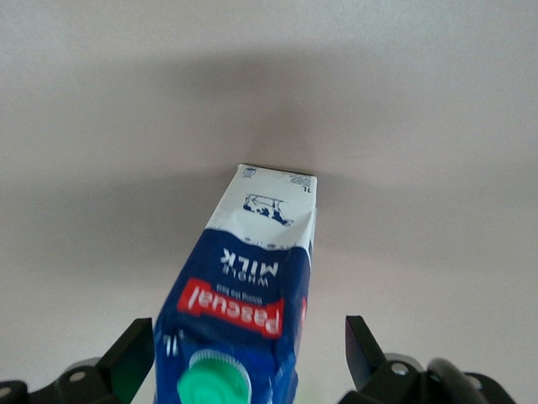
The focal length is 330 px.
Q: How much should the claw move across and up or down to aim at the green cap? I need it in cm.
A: 1.4 centimetres left, then 1.5 centimetres down
